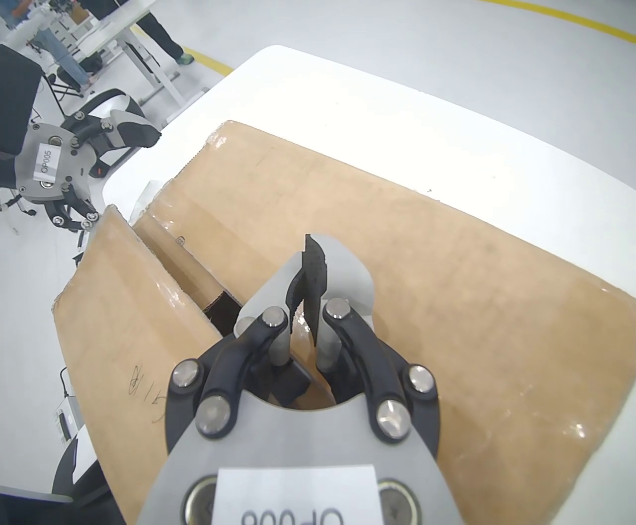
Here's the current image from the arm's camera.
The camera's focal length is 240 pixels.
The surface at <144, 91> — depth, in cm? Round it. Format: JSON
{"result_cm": 213}
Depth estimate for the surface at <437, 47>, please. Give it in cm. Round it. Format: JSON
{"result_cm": 126}
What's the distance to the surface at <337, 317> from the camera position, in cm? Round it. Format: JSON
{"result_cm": 8}
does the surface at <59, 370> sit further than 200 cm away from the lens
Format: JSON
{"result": false}
